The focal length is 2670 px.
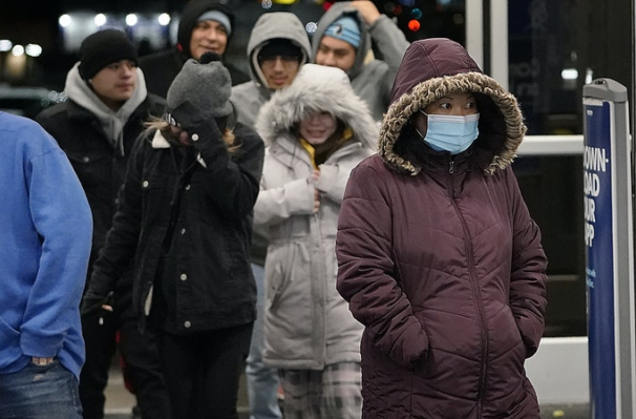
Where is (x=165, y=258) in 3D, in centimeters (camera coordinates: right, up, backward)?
(-56, -18, -978)

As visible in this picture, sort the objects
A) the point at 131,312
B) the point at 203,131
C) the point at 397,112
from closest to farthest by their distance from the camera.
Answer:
the point at 397,112 < the point at 203,131 < the point at 131,312

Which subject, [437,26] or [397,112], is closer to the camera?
[397,112]

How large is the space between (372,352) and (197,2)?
6099mm

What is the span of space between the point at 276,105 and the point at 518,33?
4945 millimetres

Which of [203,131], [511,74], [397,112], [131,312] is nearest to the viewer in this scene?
[397,112]

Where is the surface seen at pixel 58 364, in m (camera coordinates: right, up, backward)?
(-0.80, -0.48, -8.25)

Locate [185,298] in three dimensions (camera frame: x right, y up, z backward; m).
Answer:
(-0.48, -0.32, -9.58)

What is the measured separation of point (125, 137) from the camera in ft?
38.3

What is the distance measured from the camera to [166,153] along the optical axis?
993 cm

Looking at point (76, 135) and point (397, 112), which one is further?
point (76, 135)

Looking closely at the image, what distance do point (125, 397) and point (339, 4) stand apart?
10.1ft

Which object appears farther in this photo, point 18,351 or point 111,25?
point 111,25

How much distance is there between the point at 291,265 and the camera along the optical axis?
10.1m

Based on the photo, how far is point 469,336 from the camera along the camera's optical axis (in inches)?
277

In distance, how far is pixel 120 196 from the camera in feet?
33.5

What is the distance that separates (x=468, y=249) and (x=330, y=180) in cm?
288

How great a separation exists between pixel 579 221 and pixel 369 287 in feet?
28.0

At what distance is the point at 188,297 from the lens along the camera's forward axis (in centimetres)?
958

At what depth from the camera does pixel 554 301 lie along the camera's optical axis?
15381mm

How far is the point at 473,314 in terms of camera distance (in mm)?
7081

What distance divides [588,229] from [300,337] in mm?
1209

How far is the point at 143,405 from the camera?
11.5 m
